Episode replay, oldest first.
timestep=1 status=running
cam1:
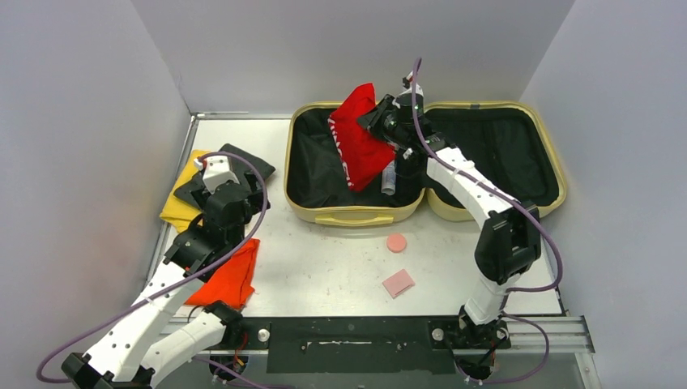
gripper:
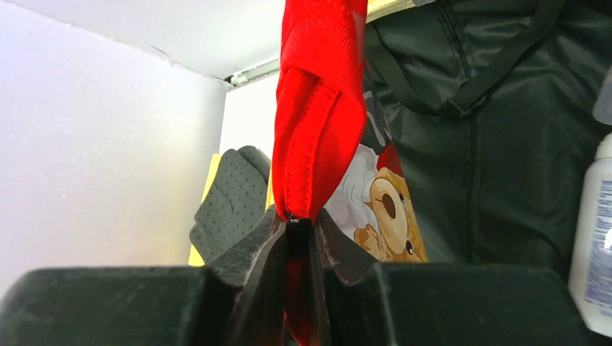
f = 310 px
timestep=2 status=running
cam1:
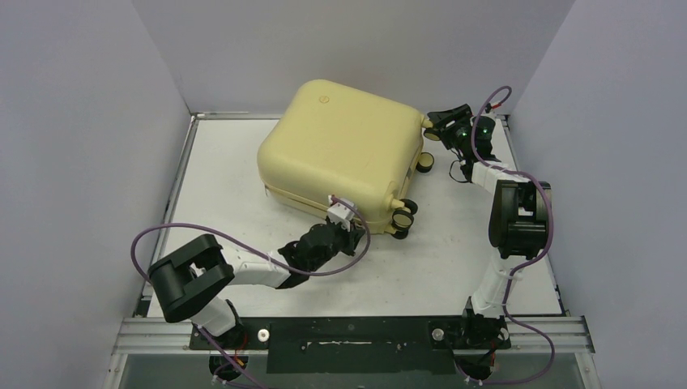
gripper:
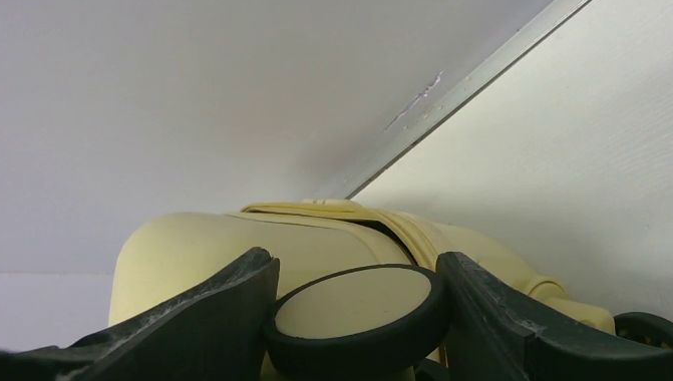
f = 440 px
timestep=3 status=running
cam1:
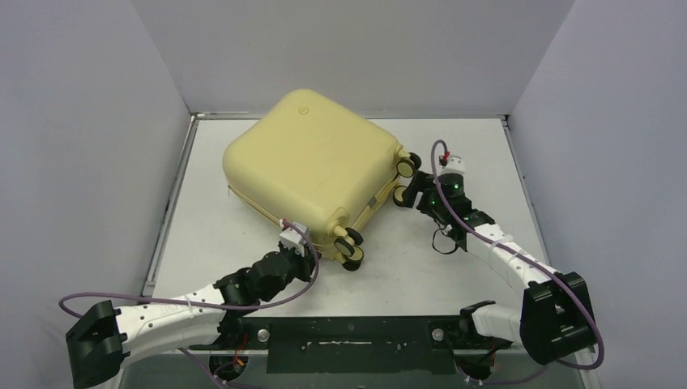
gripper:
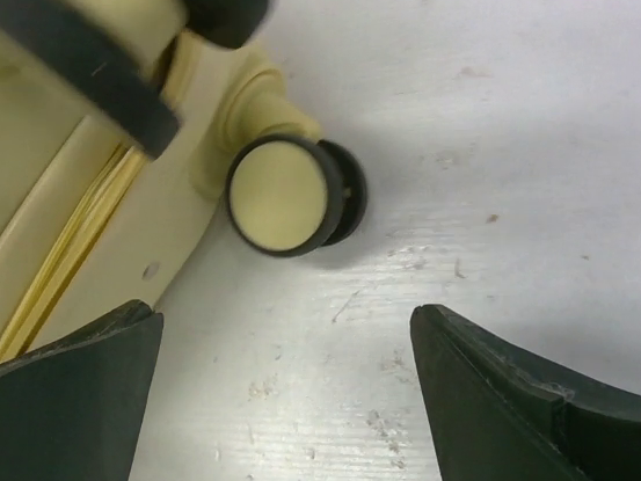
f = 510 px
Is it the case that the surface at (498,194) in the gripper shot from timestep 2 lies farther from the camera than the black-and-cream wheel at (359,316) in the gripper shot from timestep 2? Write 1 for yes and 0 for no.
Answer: 1
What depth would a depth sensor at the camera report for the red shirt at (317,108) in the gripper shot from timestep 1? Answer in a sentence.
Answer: The camera is 11.9 cm from the red shirt at (317,108) in the gripper shot from timestep 1.
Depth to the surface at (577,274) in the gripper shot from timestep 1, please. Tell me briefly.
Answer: Close to 23.9 cm.
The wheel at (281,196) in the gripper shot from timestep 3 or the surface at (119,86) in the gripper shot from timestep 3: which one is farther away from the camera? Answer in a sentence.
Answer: The wheel at (281,196) in the gripper shot from timestep 3 is further away.
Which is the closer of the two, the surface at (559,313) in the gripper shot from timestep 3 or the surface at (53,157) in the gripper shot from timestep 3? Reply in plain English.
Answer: The surface at (53,157) in the gripper shot from timestep 3, I think.
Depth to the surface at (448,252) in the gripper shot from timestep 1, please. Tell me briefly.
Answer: That's 32.1 cm.
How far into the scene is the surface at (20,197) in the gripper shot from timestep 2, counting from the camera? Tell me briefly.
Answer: 56.0 cm or so.
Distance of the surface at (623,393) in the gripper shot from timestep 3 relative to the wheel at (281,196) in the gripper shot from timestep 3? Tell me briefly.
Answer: Estimated: 15.5 cm.
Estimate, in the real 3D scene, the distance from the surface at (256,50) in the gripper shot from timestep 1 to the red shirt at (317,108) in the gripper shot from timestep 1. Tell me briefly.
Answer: Around 54.8 cm.
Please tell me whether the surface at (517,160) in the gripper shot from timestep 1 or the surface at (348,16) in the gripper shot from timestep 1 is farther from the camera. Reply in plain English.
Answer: Probably the surface at (517,160) in the gripper shot from timestep 1.
